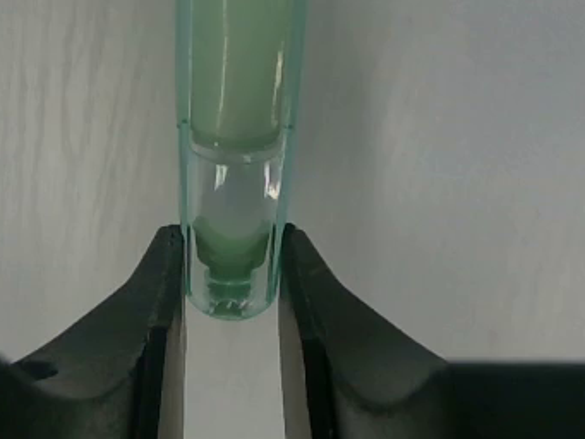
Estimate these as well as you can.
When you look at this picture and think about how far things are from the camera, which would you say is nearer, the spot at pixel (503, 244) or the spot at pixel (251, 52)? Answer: The spot at pixel (251, 52).
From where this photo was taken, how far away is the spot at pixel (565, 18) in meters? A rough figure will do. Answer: 0.15 metres.
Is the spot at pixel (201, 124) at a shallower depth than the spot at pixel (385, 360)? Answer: No.
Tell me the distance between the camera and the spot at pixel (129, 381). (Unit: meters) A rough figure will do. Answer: 0.07 metres.
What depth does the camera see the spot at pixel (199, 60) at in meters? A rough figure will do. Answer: 0.12 metres.
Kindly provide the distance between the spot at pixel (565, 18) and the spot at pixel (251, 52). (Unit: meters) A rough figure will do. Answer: 0.07 metres.
